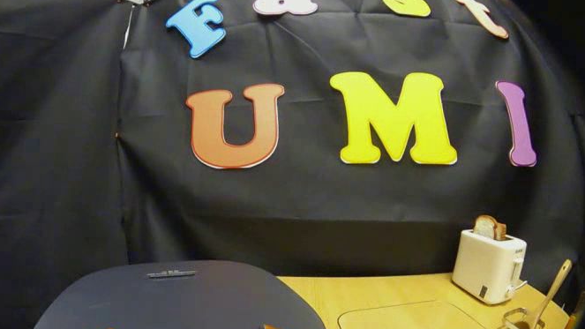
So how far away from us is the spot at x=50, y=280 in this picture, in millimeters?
541mm
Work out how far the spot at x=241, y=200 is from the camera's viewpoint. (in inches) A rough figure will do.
30in
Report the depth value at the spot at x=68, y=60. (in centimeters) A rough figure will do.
70cm
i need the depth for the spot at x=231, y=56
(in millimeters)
847mm
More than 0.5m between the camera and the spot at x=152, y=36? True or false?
true
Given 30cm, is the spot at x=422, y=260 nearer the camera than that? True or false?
false
